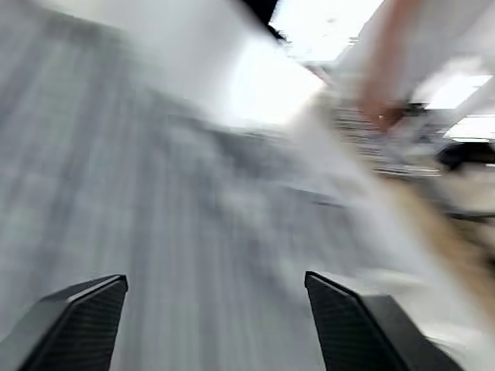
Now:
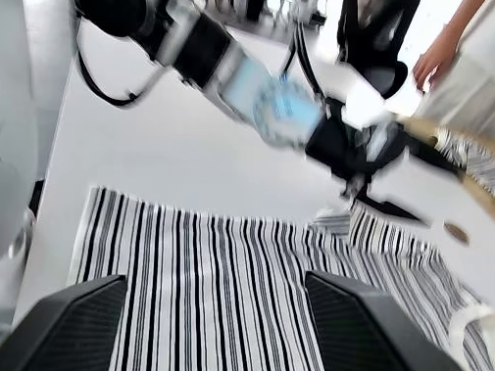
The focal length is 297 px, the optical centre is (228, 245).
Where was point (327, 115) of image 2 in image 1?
out of view
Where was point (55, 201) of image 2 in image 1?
out of view
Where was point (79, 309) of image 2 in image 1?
on the gripper
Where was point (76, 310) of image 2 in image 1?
on the gripper
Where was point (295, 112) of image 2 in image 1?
out of view
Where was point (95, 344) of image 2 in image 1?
on the gripper
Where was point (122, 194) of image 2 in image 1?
out of view
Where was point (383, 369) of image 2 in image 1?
on the gripper
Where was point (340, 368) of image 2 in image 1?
on the gripper
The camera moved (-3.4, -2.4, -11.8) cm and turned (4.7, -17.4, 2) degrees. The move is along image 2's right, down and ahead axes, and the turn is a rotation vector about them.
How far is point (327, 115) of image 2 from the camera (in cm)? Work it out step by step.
Match in image 1: out of view, so can't triangulate
Estimated depth ≈ 28.6 cm
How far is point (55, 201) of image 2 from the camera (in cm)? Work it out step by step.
Match in image 1: out of view, so can't triangulate
Estimated depth ≈ 28.4 cm
